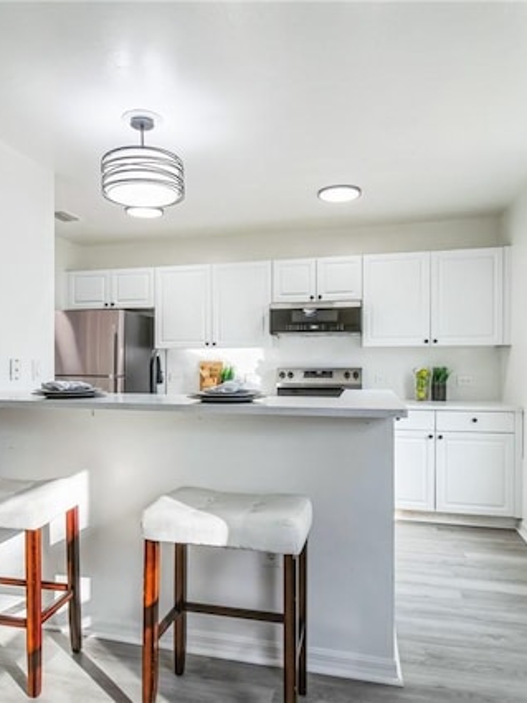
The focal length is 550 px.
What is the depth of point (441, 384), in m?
4.43
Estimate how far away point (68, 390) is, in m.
2.29
